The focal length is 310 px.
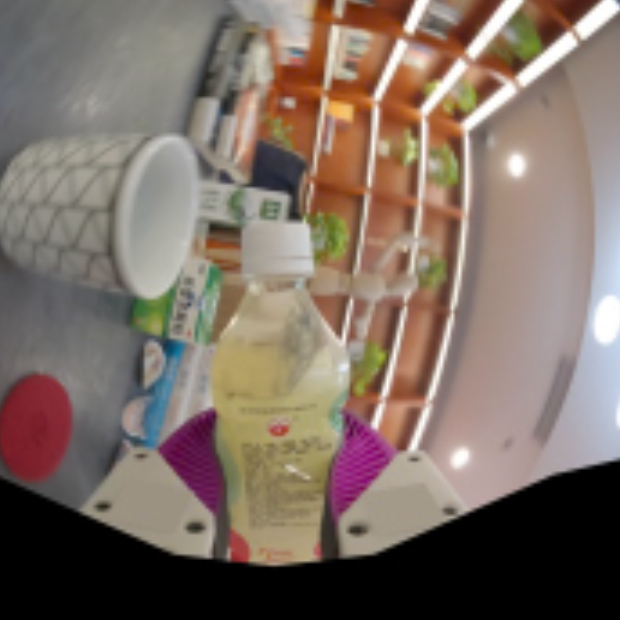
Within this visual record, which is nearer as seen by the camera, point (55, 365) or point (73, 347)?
point (55, 365)

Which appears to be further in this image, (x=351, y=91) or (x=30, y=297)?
(x=351, y=91)

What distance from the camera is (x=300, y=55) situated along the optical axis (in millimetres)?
1805

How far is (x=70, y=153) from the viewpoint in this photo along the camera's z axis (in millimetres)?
92

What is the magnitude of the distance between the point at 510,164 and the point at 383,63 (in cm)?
125.4

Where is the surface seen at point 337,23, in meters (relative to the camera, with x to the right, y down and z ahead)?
(0.230, -1.706, 1.290)

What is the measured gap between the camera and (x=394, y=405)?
103.14 inches

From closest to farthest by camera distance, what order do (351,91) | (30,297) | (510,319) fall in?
(30,297), (510,319), (351,91)

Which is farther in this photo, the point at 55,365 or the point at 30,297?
the point at 55,365

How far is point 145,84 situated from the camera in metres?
0.193

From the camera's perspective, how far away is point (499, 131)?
1975mm

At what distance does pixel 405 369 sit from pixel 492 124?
231.7 cm

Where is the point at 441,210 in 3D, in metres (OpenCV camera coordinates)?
(1.082, -0.768, 2.300)

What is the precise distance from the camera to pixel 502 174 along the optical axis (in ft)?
6.564

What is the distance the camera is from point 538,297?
160.9cm

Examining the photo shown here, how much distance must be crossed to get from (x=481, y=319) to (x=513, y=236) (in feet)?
2.264

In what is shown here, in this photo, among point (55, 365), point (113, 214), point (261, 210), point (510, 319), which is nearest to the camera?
point (113, 214)

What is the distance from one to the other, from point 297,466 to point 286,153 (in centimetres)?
106.1

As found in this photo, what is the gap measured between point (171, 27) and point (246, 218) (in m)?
0.263

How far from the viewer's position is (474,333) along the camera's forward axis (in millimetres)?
2295

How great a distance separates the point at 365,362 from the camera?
2.295 metres

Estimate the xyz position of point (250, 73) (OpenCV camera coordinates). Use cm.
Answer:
(-7.7, -33.9, 35.4)

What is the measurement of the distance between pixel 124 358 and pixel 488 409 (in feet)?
7.552
